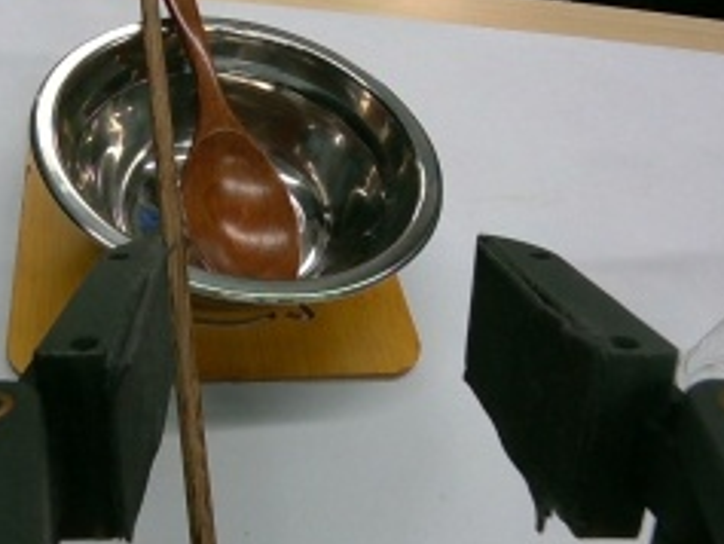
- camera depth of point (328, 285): 7.4 inches
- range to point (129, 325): 3.0 inches
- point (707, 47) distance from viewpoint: 22.2 inches
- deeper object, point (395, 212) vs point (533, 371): point (395, 212)
